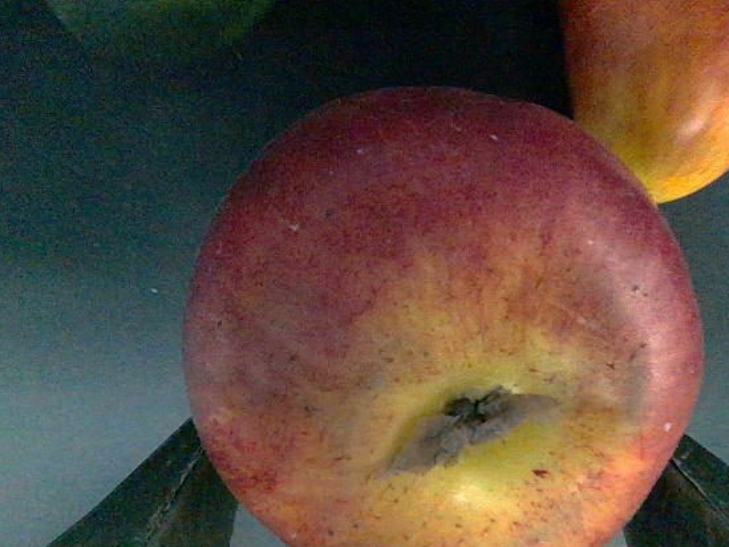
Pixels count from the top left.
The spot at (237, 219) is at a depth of 66 mm.
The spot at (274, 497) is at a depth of 65 mm.
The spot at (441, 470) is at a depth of 62 mm.
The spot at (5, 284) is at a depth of 187 mm.
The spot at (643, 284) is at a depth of 61 mm.
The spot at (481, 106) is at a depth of 67 mm.
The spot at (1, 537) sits 195 mm from the camera.
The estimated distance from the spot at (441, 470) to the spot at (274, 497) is 21 mm.
